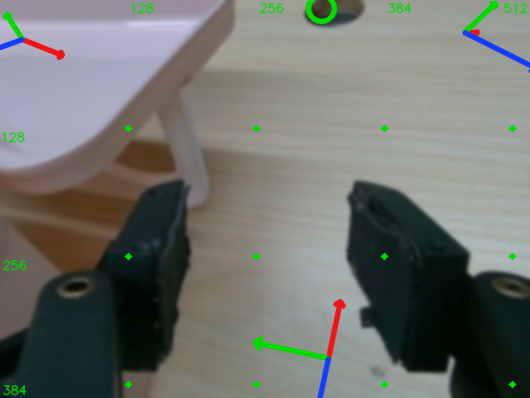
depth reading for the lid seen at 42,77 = 226 mm
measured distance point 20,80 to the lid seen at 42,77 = 14 mm
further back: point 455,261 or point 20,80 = point 20,80
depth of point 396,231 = 82 mm
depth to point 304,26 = 352 mm
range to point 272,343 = 202 mm
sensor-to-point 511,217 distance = 223 mm
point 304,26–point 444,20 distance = 105 mm
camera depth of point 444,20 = 326 mm
